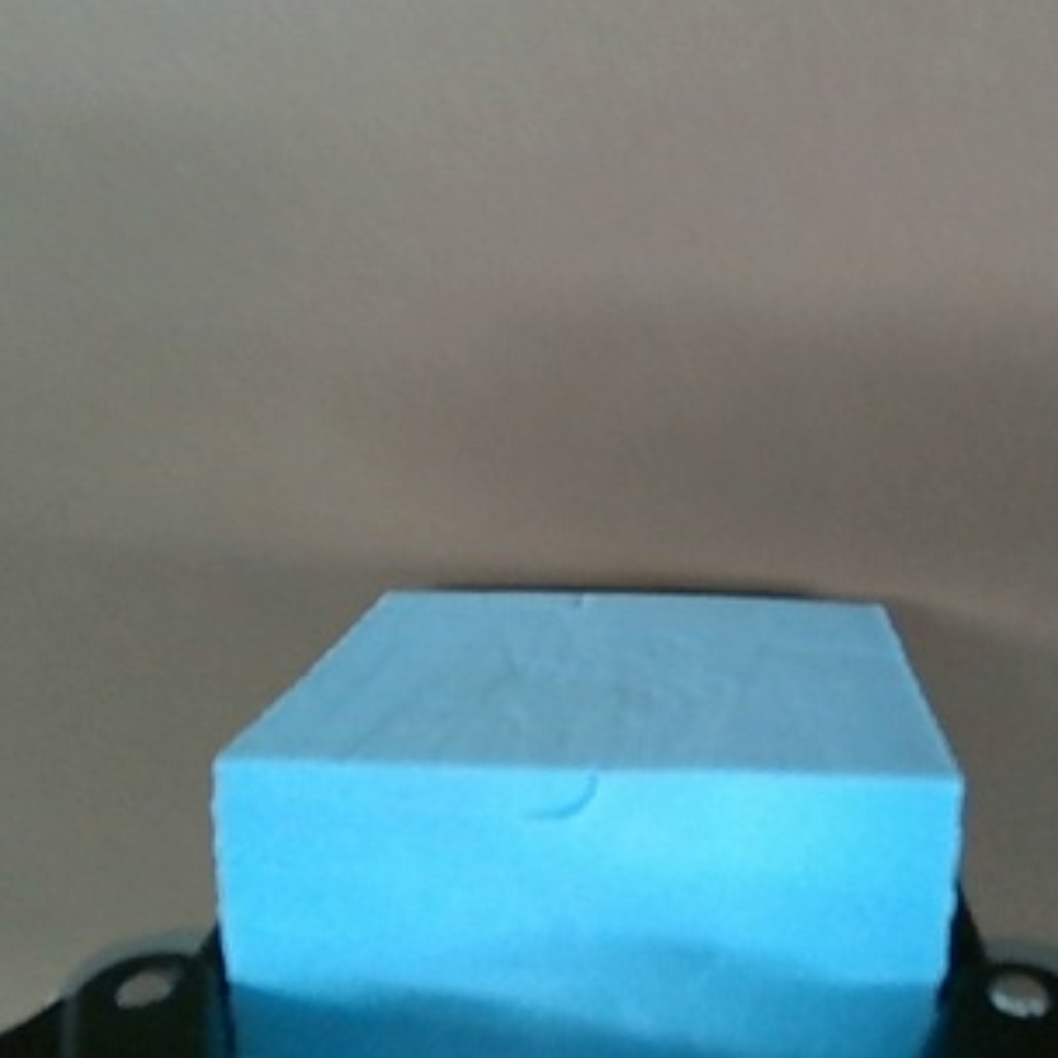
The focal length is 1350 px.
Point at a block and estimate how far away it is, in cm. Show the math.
Position in the image: (587, 872)
Endpoints: (220, 898), (952, 898)
Span in pixels = 952 - 220 = 732 px
Physical span ~ 6.1 cm
Depth = focal length * physical span / span in pixels = 1350 * 6.1 / 732 = 11.2 cm
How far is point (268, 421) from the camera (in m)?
0.174
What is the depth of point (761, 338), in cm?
16.9
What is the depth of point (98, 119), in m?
0.167
